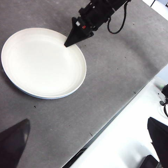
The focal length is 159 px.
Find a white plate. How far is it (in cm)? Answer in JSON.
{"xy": [42, 63], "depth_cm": 45.3}
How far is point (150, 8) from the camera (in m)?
0.953
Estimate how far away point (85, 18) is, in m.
0.450
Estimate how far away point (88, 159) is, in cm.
37.3
